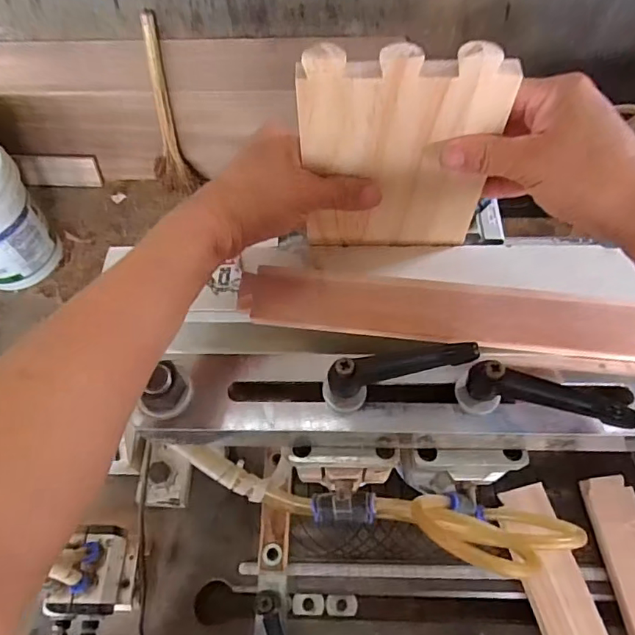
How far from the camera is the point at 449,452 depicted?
35.7 cm

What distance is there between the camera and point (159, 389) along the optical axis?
32.6 cm

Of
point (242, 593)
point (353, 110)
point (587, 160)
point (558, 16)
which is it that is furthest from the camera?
point (558, 16)

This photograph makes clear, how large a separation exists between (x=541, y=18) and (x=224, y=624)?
1.565 metres

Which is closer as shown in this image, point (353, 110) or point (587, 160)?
point (587, 160)

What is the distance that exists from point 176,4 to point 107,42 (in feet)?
0.832

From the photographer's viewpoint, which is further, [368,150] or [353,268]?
[353,268]

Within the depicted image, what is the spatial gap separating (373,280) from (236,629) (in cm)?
32.9

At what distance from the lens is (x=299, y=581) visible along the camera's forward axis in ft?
1.483

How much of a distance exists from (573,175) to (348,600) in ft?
1.282

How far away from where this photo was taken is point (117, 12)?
138.9 centimetres

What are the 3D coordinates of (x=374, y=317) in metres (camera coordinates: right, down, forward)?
(0.040, 0.000, 0.352)

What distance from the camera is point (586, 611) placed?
0.419 metres

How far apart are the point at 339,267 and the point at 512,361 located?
5.66 inches

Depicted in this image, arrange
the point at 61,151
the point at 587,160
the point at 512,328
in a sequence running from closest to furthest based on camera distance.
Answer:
the point at 587,160 → the point at 512,328 → the point at 61,151

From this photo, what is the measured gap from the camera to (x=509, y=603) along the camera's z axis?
437 millimetres

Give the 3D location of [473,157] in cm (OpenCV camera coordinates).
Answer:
(9.2, -9.5, 29.8)

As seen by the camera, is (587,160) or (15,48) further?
(15,48)

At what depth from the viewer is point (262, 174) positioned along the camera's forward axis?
0.308 m

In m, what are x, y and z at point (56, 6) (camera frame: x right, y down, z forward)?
(-0.726, -0.865, 1.398)

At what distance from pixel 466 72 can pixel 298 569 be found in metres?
0.415

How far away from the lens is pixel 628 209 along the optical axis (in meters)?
0.254

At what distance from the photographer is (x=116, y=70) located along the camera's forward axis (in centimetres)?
153.4
